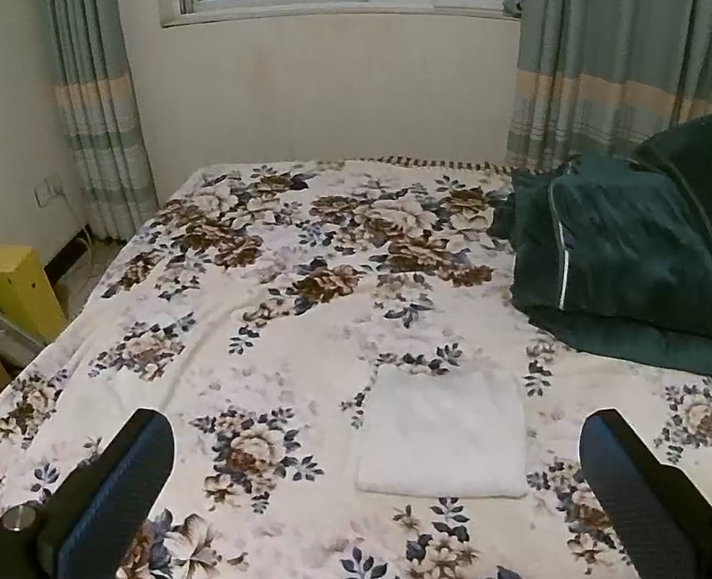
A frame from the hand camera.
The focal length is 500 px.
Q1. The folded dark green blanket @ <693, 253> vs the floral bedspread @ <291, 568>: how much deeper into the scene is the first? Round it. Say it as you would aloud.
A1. Nine inches.

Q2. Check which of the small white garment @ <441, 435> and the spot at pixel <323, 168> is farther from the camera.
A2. The spot at pixel <323, 168>.

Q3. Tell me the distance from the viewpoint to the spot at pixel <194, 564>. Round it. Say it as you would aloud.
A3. Twenty-four inches.

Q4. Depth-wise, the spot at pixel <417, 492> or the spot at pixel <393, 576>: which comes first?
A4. The spot at pixel <393, 576>.

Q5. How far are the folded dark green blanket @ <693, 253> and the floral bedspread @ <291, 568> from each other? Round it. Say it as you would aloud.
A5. Thirty-seven inches.

